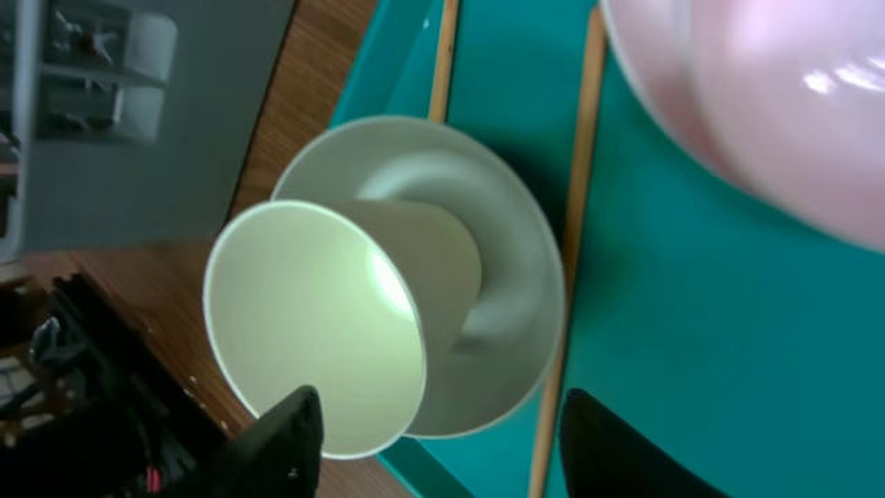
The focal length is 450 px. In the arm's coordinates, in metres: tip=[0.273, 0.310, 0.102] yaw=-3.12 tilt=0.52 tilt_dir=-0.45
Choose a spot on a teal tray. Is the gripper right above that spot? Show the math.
Teal tray: pixel (726, 346)
Where the gripper would land: (541, 300)
Error right in the picture ≈ 0.063 m
Error up in the picture ≈ -0.014 m
Picture right, in the arm's axes = (cos(yaw), sin(yaw)) = (cos(-3.12), sin(-3.12)) = (-1.000, -0.022)
Picture up, in the arm's axes = (-sin(yaw), cos(yaw)) = (0.022, -1.000)
Move = error right × picture right + error up × picture up = 0.063 × (-1.000, -0.022) + (-0.014) × (0.022, -1.000) = (-0.063, 0.013) m
Goal = tip + move = (0.273, 0.310) + (-0.063, 0.013) = (0.210, 0.323) m
Length of the move = √((-0.063)² + 0.013²) = 0.064 m
Lined up (within 0.02 m)? 0.064 ≥ 0.02, so no
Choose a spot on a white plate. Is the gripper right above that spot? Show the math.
White plate: pixel (385, 158)
Where the gripper would land: (541, 300)
Error right in the picture ≈ -0.063 m
Error up in the picture ≈ 0.052 m
Picture right, in the arm's axes = (cos(yaw), sin(yaw)) = (cos(-3.12), sin(-3.12)) = (-1.000, -0.022)
Picture up, in the arm's axes = (-sin(yaw), cos(yaw)) = (0.022, -1.000)
Move = error right × picture right + error up × picture up = -0.063 × (-1.000, -0.022) + 0.052 × (0.022, -1.000) = (0.064, -0.051) m
Goal = tip + move = (0.273, 0.310) + (0.064, -0.051) = (0.337, 0.259) m
Length of the move = √(0.064² + (-0.051)²) = 0.082 m
Lined up (within 0.02 m)? 0.082 ≥ 0.02, so no
